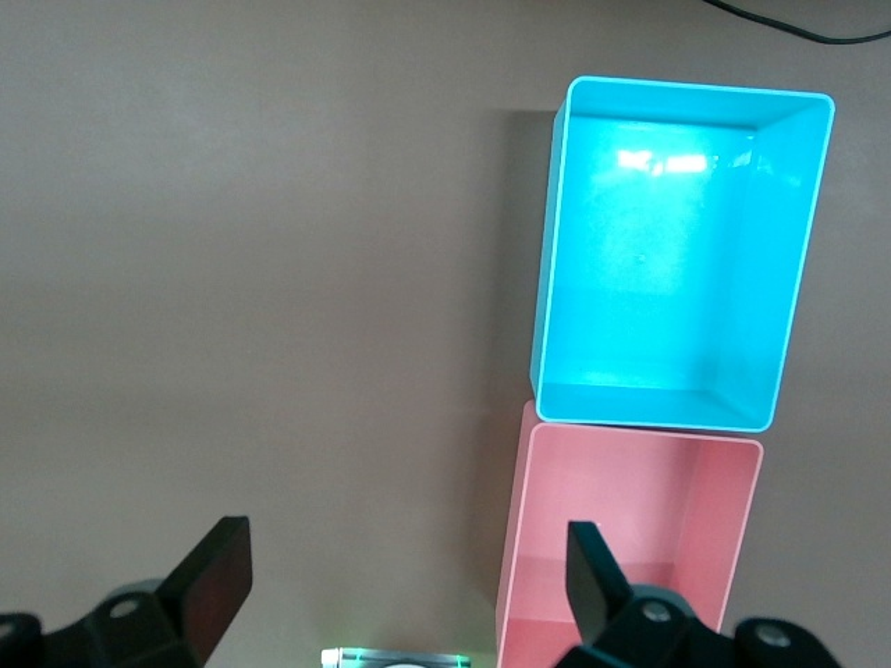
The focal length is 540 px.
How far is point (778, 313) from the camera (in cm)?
53.2
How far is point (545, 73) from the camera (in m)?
0.56
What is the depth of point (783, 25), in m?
0.55
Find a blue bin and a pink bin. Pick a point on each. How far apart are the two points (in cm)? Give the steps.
Blue bin: pixel (685, 184), depth ≈ 58.6 cm
Pink bin: pixel (666, 494), depth ≈ 66.1 cm
Difference in the image plane ≈ 36.2 cm
Depth difference = 66.1 - 58.6 = 7.5 cm
Total distance = √(difference in the image plane² + depth difference²) = √(36.2² + 7.5²) = 37.0 cm
